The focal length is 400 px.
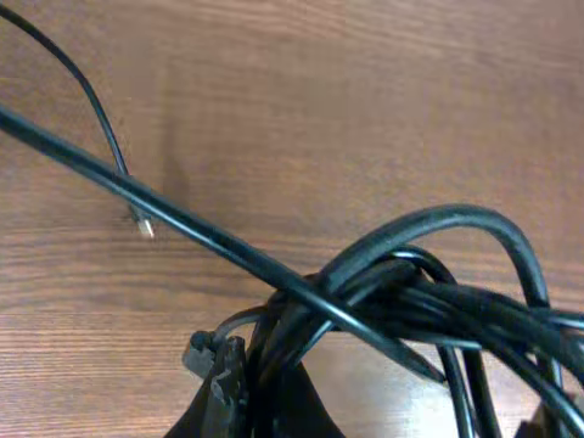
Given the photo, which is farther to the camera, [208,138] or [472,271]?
[472,271]

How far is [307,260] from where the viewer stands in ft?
0.764

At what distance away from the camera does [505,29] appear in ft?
1.001

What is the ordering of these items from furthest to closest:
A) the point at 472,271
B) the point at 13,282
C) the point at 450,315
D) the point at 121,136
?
1. the point at 472,271
2. the point at 121,136
3. the point at 13,282
4. the point at 450,315

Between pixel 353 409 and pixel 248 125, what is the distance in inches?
6.93

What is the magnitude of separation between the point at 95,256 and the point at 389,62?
220 mm

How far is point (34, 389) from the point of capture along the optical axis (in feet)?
0.594

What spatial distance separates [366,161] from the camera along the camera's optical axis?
0.254 metres

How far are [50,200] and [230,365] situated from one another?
166 mm

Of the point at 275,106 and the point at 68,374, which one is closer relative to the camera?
the point at 68,374

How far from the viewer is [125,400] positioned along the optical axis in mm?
193

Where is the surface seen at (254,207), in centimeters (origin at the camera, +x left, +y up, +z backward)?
(2.2, 0.7, -22.7)

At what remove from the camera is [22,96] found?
0.196 m

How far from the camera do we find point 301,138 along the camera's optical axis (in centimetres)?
24.1

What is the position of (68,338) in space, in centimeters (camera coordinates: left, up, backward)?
(11.1, -5.9, -18.9)

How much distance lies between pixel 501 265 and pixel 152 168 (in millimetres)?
235

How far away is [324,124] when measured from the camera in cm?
24.8

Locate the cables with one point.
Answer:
(414, 298)
